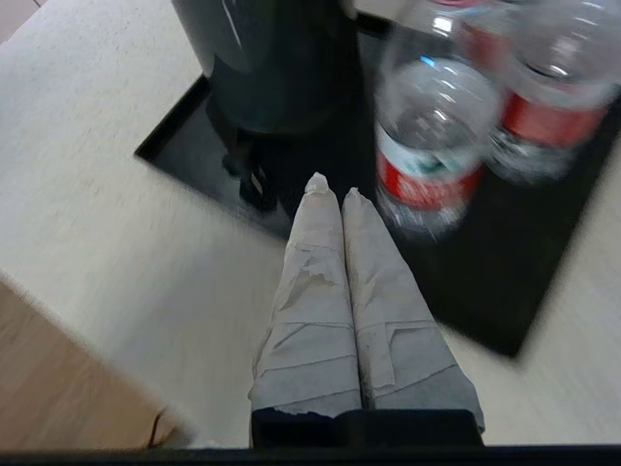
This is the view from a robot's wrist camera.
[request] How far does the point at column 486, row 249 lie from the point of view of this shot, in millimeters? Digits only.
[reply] 295
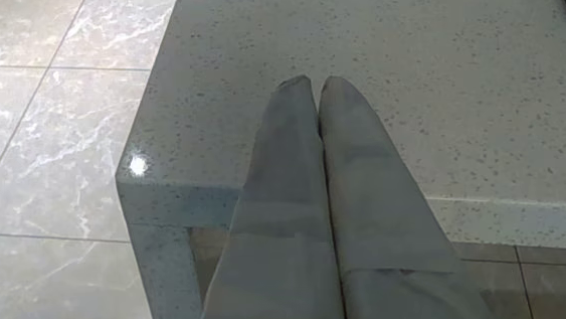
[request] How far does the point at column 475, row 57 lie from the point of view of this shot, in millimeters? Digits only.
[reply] 467
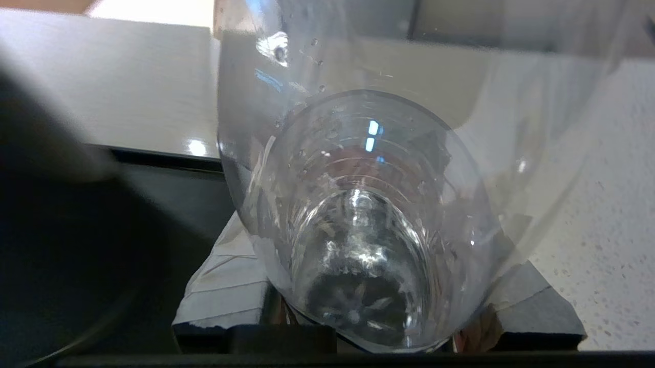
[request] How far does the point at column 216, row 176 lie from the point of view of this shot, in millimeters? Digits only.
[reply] 280
